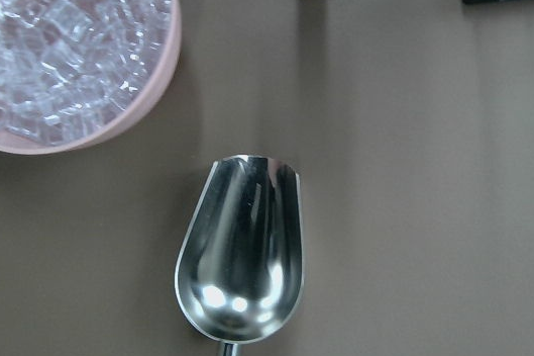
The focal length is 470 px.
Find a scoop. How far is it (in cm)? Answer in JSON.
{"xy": [237, 276], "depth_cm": 36.6}
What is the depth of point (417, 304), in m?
0.383
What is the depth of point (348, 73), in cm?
40.4
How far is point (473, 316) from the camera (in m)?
0.379
